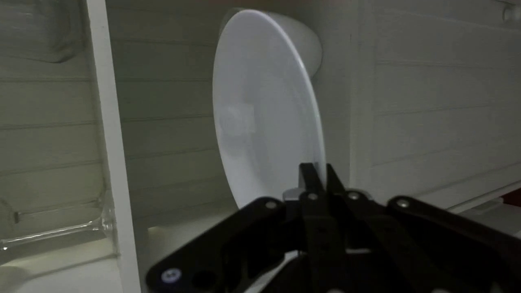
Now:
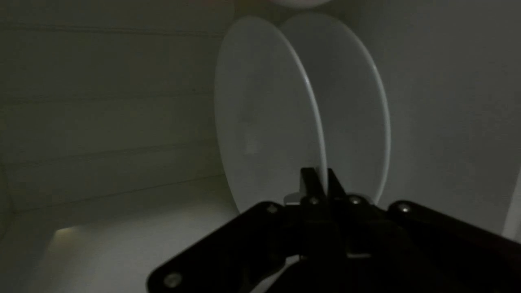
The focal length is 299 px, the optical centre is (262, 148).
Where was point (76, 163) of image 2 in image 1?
[151, 193]
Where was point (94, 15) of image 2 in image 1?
[165, 111]
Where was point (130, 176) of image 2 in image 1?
[179, 200]
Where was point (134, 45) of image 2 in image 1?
[184, 124]
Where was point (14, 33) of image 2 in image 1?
[128, 124]
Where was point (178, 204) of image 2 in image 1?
[210, 215]
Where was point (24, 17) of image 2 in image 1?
[133, 116]
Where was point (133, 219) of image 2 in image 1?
[187, 223]
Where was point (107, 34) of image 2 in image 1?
[171, 120]
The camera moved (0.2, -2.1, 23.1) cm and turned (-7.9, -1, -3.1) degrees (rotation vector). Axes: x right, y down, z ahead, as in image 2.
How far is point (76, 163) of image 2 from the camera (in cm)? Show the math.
Same point in image 1: (151, 193)
Lens distortion: small
With the camera's turn undone = (151, 193) rotated by (7.9, 1, 3.1) degrees = (157, 145)
Disparity in x = 157 - 76 = 81 px
Pixels from centre = 157 - 262 = -105 px
Depth = (focal length * move right - pixels from centre * move ahead) / disparity = (299 * 0.2 - (-105) * 23.1) / 81 = (59.8 - (-2425.5)) / 81 = 2485.3 / 81 = 30.7 cm
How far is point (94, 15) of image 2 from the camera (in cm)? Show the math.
Same point in image 1: (165, 111)
Lens distortion: small
With the camera's turn undone = (165, 111) rotated by (7.9, 1, 3.1) degrees = (171, 63)
Disparity in x = 171 - 94 = 77 px
Pixels from centre = 171 - 262 = -91 px
Depth = (focal length * move right - pixels from centre * move ahead) / disparity = (299 * 0.2 - (-91) * 23.1) / 77 = (59.8 - (-2102.1)) / 77 = 2161.9 / 77 = 28.1 cm
